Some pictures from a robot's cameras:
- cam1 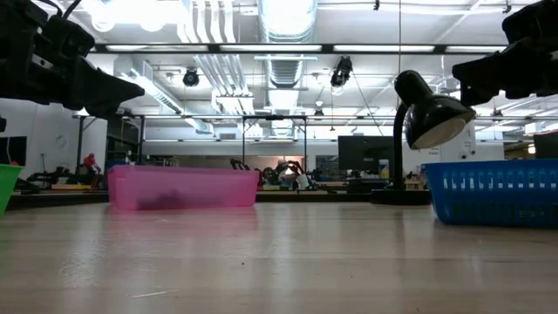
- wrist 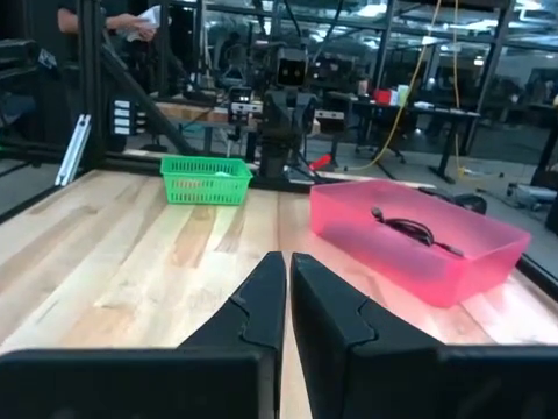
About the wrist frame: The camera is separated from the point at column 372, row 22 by 4.3 meters.
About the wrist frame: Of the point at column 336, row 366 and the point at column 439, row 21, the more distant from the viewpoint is the point at column 439, row 21.
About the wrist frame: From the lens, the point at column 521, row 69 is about 4.5 meters away.
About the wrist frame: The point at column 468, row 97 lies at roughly 4.5 meters from the camera.
